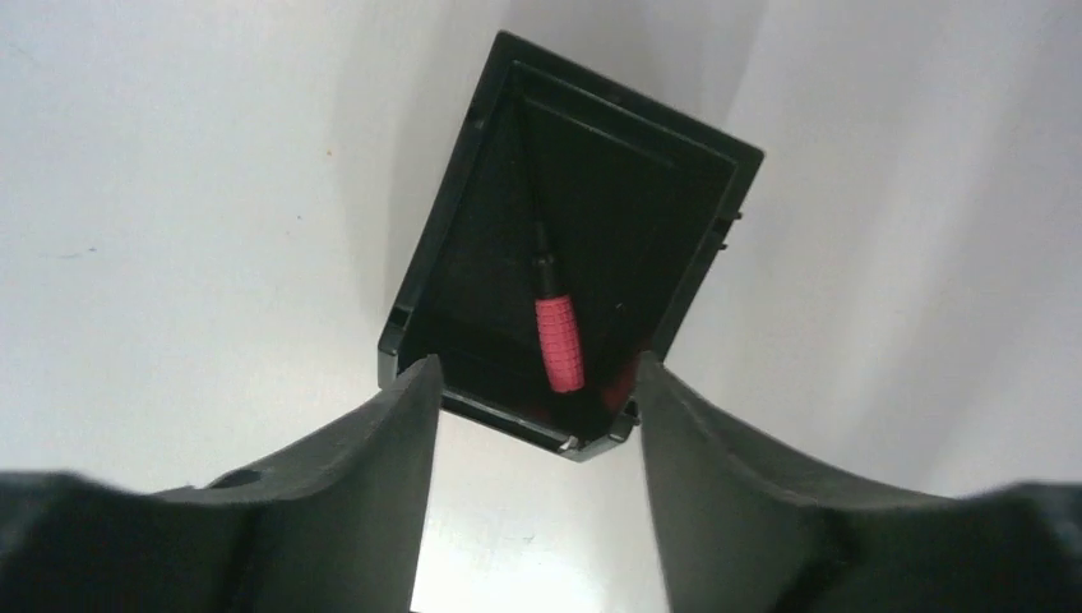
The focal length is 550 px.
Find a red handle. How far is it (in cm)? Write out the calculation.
Location: (558, 328)
Endpoints: (552, 299), (568, 391)
Apparent size = √((568 − 552)² + (391 − 299)²) = 93 px
True size ≈ 5.1 cm
Distance = focal length × true size / apparent size = 550 × 5.1 / 93 = 30.2 cm
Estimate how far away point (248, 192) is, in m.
0.291
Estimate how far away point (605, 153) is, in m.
0.289
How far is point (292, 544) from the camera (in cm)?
6.0
